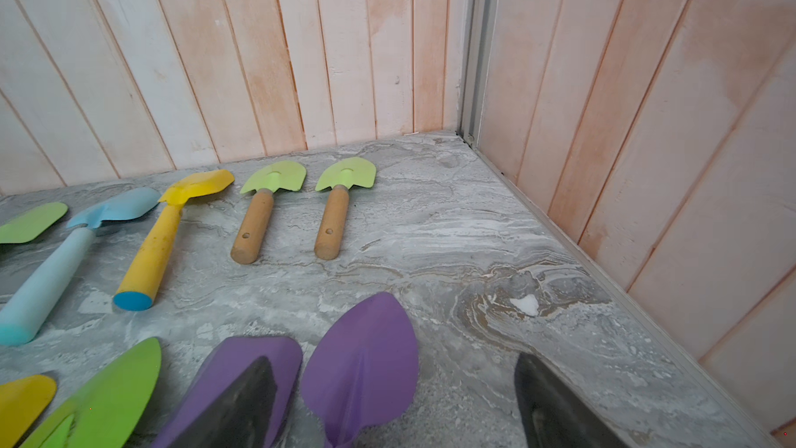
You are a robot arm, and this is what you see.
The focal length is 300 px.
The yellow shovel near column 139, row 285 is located 0.254m from the end effector's fingertips.
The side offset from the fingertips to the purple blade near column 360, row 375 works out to 0.023m left.
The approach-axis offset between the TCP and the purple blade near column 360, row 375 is 0.050m.
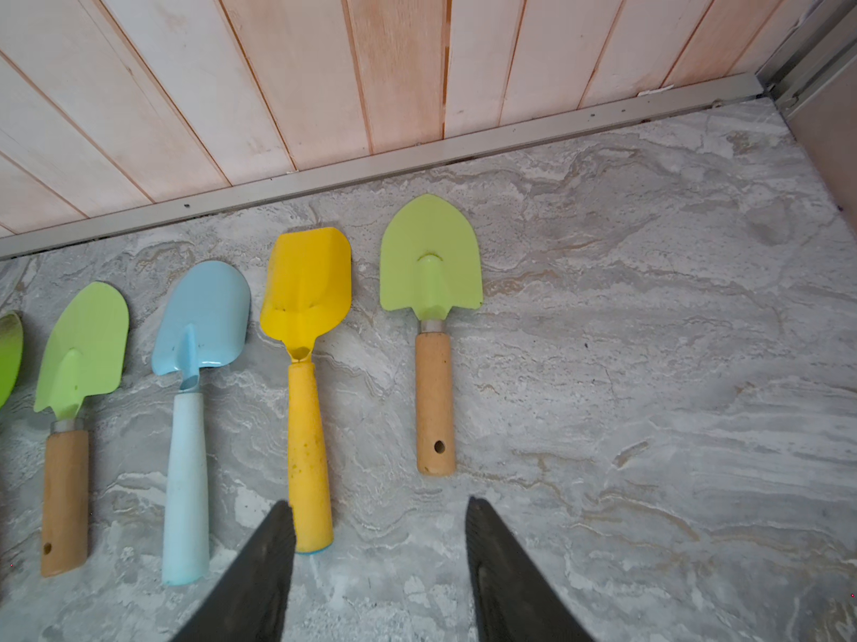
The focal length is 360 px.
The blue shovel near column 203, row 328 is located 0.205m from the end effector's fingertips.
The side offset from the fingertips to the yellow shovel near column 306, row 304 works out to 0.053m left.
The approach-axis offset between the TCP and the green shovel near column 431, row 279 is 0.169m.
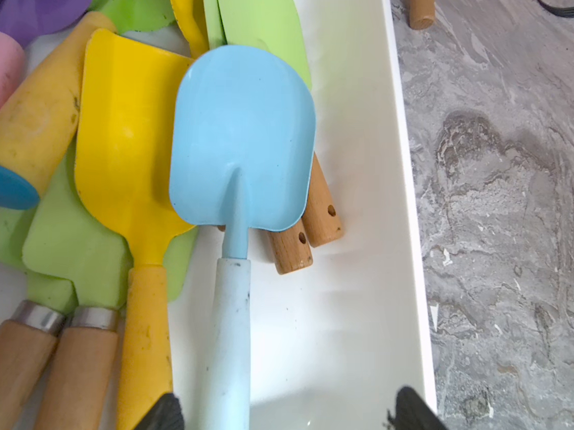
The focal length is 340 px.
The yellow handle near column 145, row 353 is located 0.079m from the end effector's fingertips.
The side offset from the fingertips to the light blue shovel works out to 0.022m left.
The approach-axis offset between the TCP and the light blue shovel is 0.109m.
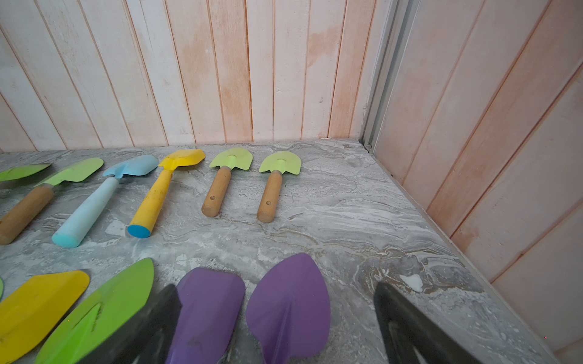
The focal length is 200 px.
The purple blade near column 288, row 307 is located 0.094m from the end effector's fingertips.
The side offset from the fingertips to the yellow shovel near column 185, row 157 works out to 0.166m left.
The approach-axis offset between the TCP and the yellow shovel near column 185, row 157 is 0.267m.
